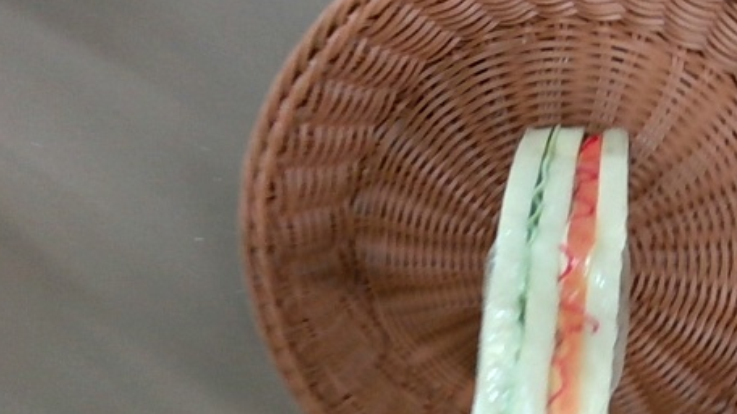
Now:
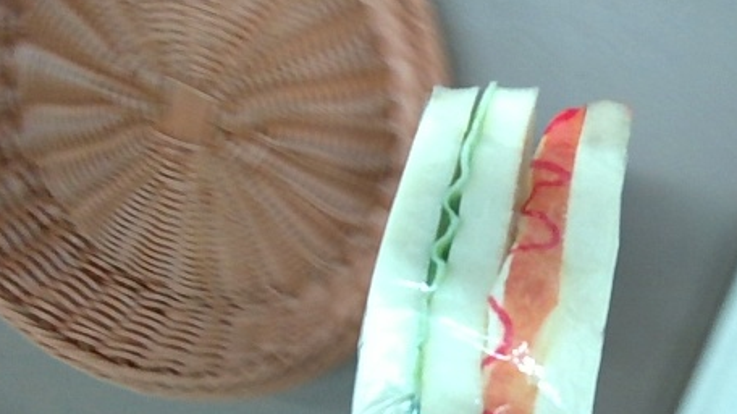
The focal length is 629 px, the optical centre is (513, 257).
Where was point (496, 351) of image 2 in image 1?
moved
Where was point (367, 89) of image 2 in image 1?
out of view
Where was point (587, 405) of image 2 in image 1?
moved
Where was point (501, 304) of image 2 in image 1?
moved
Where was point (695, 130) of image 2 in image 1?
out of view
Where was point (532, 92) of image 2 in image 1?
moved
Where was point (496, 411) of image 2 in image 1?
moved
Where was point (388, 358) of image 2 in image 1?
moved
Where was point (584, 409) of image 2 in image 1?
moved
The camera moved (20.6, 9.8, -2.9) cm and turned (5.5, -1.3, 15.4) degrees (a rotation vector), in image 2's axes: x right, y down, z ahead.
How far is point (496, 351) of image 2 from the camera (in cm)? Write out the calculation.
Same point in image 1: it moved, so can't triangulate
Depth ≈ 11.1 cm
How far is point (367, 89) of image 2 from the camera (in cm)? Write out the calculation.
Same point in image 1: out of view, so can't triangulate
Depth ≈ 32.3 cm
